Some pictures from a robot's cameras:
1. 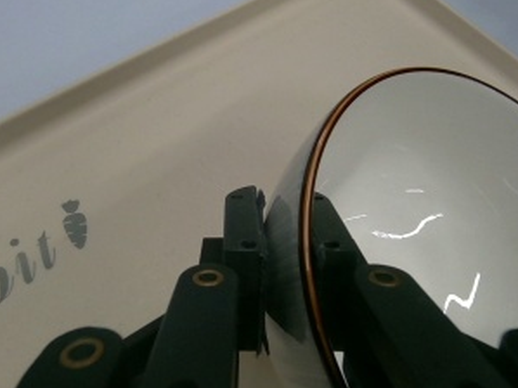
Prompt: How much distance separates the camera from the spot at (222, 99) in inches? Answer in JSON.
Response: {"result_in": 7.2}

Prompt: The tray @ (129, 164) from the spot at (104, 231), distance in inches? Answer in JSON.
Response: {"result_in": 1.2}

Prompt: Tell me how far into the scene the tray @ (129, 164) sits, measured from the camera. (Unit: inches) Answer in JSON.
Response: {"result_in": 6.1}

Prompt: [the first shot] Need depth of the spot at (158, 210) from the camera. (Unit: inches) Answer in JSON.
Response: {"result_in": 5.9}

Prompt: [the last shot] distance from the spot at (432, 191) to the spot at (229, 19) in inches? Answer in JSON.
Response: {"result_in": 5.3}

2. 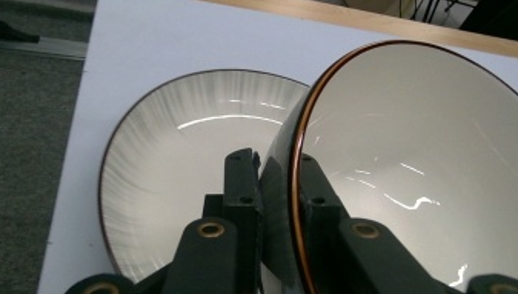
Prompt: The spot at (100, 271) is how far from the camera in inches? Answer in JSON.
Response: {"result_in": 5.8}

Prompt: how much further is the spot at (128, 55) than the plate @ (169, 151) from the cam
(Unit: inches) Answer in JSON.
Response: {"result_in": 2.1}

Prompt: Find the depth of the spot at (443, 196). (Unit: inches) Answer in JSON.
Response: {"result_in": 6.4}

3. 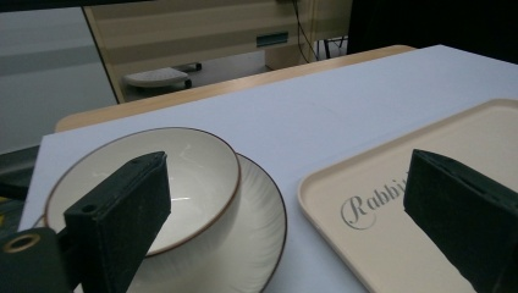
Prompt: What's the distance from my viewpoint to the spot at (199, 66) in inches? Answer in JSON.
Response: {"result_in": 80.9}

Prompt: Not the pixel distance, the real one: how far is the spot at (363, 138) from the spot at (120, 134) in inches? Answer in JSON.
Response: {"result_in": 11.9}

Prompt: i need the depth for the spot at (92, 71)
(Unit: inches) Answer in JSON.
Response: {"result_in": 45.4}

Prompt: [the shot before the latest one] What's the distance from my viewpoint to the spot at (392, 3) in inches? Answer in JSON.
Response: {"result_in": 61.9}

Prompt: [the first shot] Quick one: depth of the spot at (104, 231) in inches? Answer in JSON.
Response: {"result_in": 5.5}

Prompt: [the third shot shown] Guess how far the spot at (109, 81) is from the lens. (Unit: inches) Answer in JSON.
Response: {"result_in": 47.7}

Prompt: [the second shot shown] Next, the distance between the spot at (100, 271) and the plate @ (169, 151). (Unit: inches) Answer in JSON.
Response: {"result_in": 2.9}

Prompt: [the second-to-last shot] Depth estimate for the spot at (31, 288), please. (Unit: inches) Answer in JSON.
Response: {"result_in": 24.9}

